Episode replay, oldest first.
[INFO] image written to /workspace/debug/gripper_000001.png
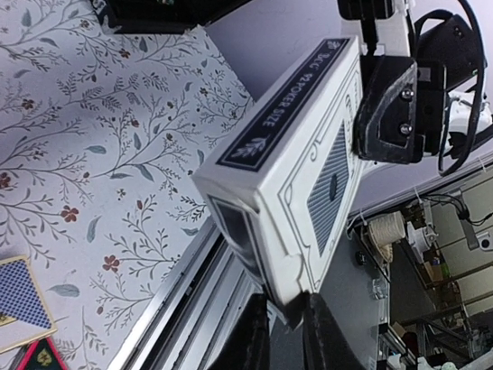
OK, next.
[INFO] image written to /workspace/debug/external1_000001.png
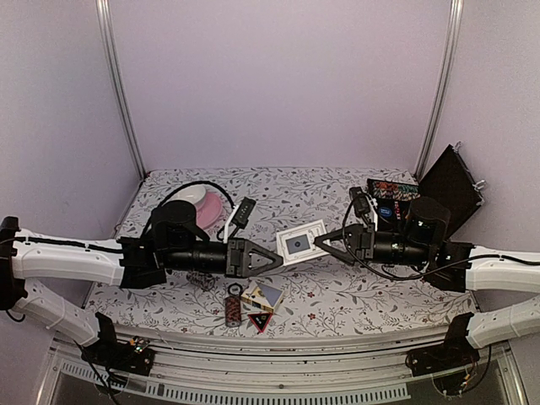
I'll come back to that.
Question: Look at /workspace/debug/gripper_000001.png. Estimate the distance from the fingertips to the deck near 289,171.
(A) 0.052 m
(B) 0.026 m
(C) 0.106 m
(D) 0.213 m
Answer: A

